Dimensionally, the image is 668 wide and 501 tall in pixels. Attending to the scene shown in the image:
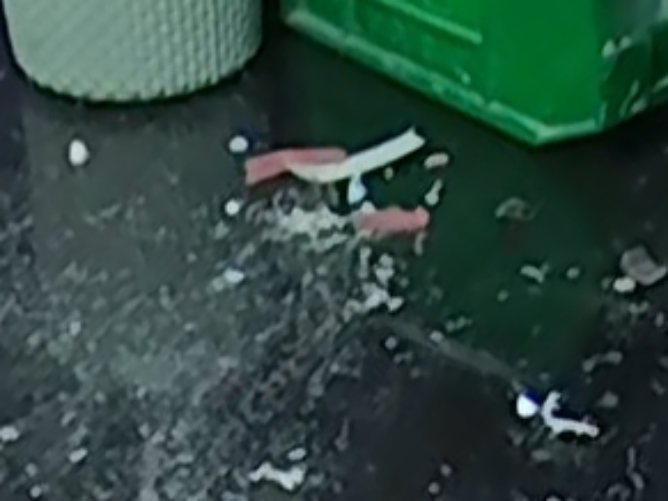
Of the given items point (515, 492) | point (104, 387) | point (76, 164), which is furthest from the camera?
point (76, 164)

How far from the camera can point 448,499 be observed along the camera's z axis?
1.203 ft

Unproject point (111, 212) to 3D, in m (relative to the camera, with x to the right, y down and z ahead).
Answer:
(-0.067, -0.012, 0.484)

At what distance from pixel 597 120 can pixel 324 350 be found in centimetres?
12.1

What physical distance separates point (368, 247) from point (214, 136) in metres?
0.090

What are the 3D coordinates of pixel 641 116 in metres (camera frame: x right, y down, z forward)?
(0.096, -0.042, 0.487)

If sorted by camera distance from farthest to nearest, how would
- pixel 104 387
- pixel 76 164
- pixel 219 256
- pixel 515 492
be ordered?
pixel 76 164, pixel 219 256, pixel 104 387, pixel 515 492

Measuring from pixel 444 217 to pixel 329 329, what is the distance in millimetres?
65

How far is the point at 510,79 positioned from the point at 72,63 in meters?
0.149

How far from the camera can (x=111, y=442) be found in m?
0.388

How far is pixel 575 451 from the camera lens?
379mm

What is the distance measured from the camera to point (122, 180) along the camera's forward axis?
1.640 ft

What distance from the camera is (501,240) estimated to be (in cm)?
45.7

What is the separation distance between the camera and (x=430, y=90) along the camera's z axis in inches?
21.35

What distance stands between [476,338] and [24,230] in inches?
5.70

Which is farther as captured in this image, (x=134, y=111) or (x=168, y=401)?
(x=134, y=111)

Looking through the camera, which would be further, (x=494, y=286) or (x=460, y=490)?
(x=494, y=286)

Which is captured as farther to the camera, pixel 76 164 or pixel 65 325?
pixel 76 164

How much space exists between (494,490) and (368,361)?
5.9cm

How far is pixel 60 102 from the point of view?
55.3 centimetres

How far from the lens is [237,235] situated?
1.536ft

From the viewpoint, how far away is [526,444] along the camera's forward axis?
0.383 m

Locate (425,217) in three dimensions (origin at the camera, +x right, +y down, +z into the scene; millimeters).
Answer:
(27, -10, 470)
